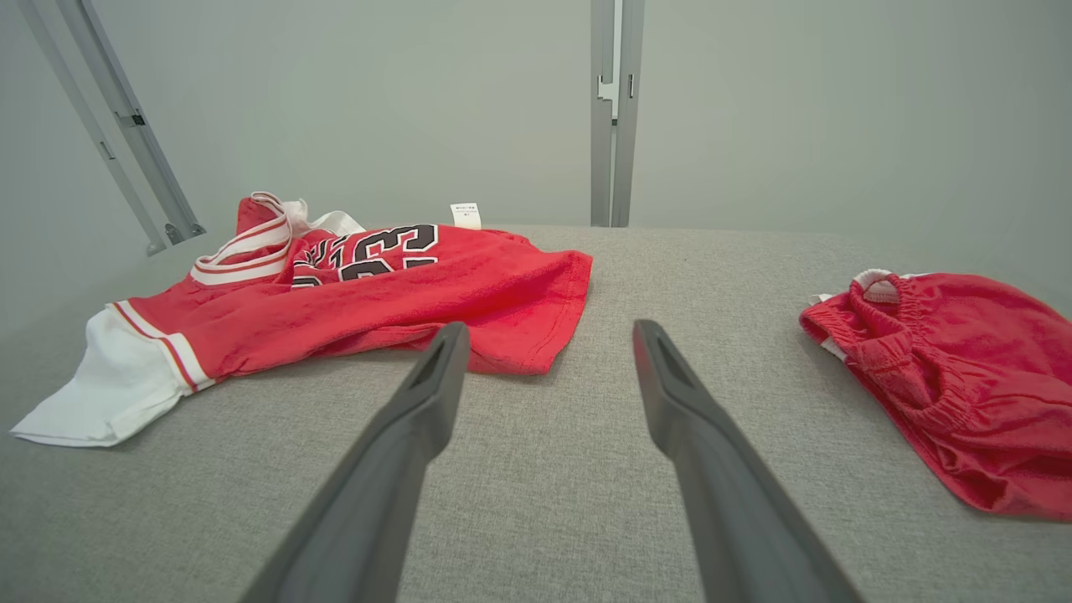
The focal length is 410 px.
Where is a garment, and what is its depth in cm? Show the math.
Pixel: (322, 287)
Edge pixels: (87, 335), (581, 253)
Span in pixels = √((581 - 87)² + (335 - 253)²) = 501 px
True span ≈ 40.7 cm
Distance from the camera = focal length × true span / span in pixels = 410 × 40.7 / 501 = 33.3 cm
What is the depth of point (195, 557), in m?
0.210
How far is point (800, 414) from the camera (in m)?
0.245
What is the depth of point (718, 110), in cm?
67.2
